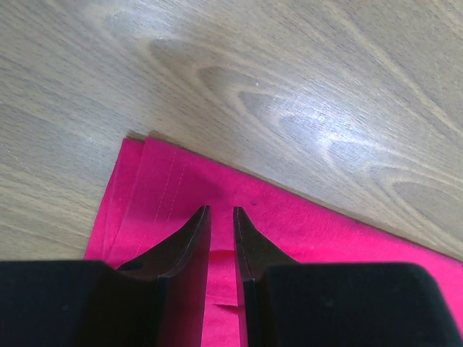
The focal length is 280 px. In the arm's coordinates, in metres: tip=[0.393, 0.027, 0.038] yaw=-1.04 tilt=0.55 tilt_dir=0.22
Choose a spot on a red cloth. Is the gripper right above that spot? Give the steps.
Red cloth: at (160, 183)
Going straight down, the gripper lands at: (217, 198)
Gap right in the image ≈ -0.031 m
Gap up in the image ≈ 0.011 m
Image right, in the arm's axes = (cos(yaw), sin(yaw)) = (cos(-1.04), sin(-1.04)) = (0.506, -0.862)
Image up, in the arm's axes = (-sin(yaw), cos(yaw)) = (0.862, 0.506)
Move = gap right * image right + gap up * image up = -0.031 * (0.506, -0.862) + 0.011 * (0.862, 0.506) = (-0.006, 0.032) m
Target = tip + move = (0.393, 0.027) + (-0.006, 0.032) = (0.387, 0.059) m
Length of the move = sqrt((-0.006)^2 + 0.032^2) = 0.033 m
Lined up (within 0.02 m)? 0.033 >= 0.02, so no
